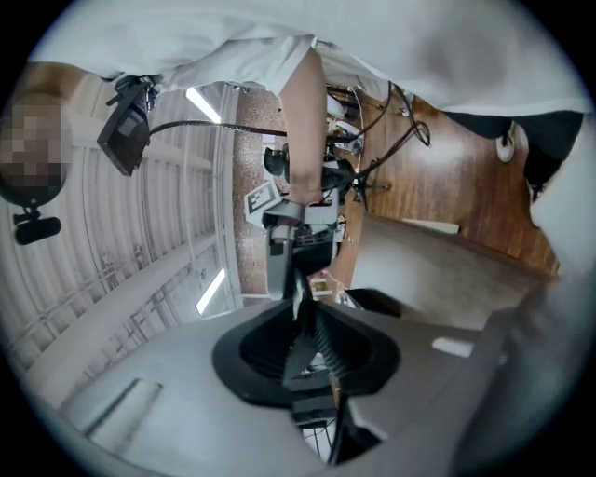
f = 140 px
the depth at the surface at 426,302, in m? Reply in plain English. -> The camera is separated from the surface at 426,302 by 0.304 m.
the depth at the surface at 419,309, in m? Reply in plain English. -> The camera is separated from the surface at 419,309 by 0.319 m.
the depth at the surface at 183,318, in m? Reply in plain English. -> The camera is separated from the surface at 183,318 by 1.999 m.
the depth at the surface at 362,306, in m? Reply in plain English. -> The camera is separated from the surface at 362,306 by 0.463 m.
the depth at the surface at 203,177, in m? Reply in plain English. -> The camera is separated from the surface at 203,177 by 2.805 m.
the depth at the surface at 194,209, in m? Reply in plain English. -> The camera is separated from the surface at 194,209 by 2.579 m.
